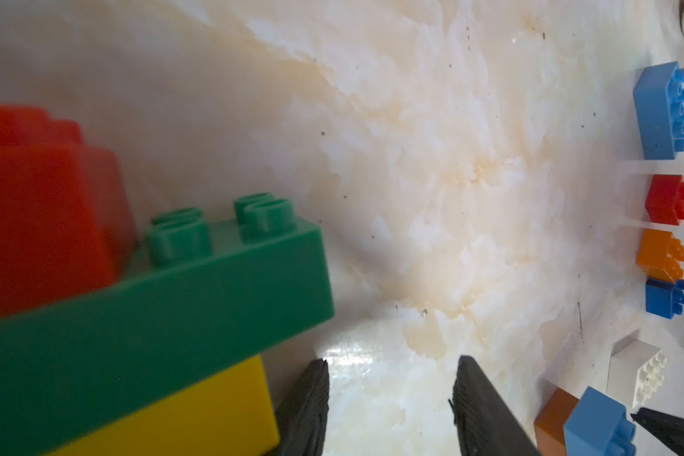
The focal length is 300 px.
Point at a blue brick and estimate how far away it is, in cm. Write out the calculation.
Location: (662, 98)
Edges: (659, 65), (666, 159)
Size in pixels = sqrt((666 - 659)**2 + (159 - 65)**2) = 94 px
Physical size ~ 6.8 cm
Depth = focal length * physical size / size in pixels = 300 * 6.8 / 94 = 21.7 cm
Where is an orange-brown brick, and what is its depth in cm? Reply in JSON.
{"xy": [552, 417], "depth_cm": 18.3}
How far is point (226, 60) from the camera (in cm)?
7.2
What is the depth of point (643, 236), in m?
0.263
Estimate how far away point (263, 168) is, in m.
0.080
